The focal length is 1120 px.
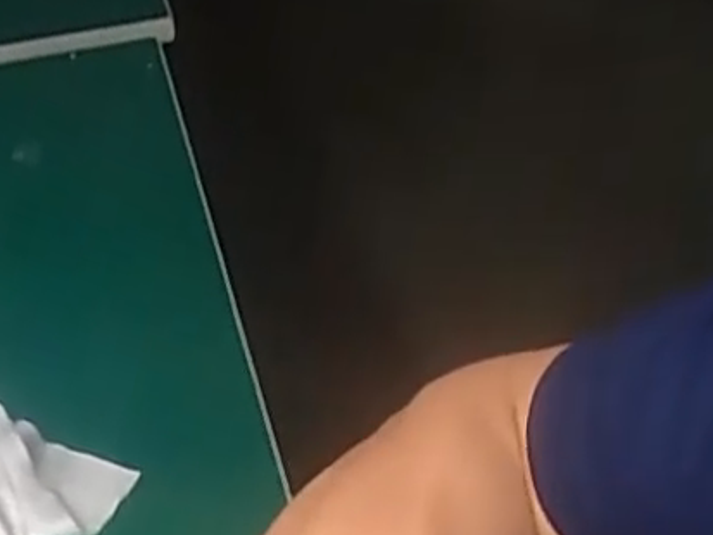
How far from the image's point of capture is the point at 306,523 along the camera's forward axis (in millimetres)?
343

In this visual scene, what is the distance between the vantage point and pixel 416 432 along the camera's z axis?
1.255 ft

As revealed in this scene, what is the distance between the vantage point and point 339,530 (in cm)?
34.0

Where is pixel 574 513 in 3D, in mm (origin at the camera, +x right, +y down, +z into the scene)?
(67, 76, 354)

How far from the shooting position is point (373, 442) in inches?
15.02

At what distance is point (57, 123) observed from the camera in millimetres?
643

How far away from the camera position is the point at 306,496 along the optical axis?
0.358 meters

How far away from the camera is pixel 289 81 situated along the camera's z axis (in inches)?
26.66

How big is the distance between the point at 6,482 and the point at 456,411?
6.97 inches

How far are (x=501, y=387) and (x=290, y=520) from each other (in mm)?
94

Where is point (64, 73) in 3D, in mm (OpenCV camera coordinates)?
(-178, -118, 671)

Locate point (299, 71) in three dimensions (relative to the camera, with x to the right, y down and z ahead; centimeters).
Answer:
(-3.4, -11.6, 66.8)

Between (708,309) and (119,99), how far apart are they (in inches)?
15.99

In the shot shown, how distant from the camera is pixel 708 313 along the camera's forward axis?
1.095 ft

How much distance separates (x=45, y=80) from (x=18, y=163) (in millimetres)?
68

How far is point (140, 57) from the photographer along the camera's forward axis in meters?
0.671

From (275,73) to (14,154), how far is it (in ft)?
0.533
